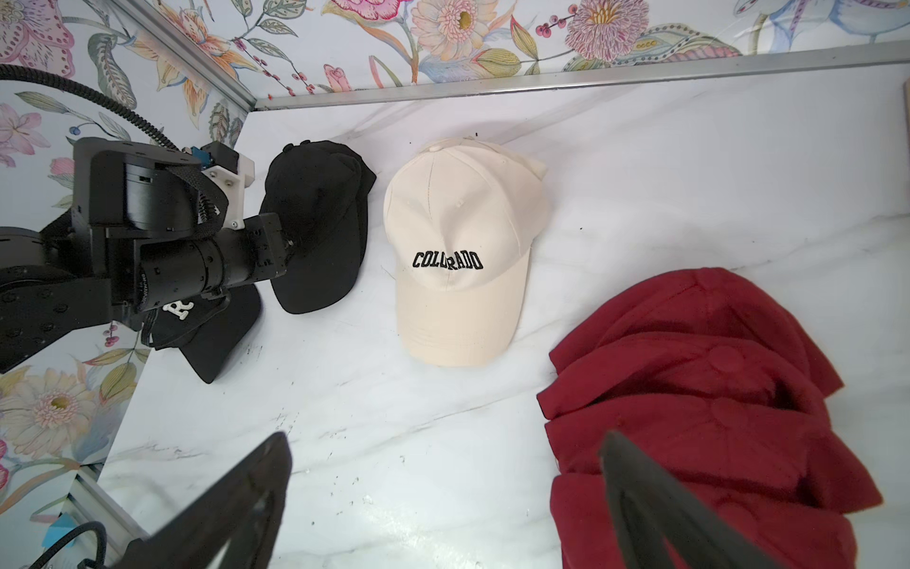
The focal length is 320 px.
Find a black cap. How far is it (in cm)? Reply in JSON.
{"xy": [320, 180], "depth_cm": 46.4}
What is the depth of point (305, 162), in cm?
47.4
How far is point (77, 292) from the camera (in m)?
0.210
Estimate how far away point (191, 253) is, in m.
0.282
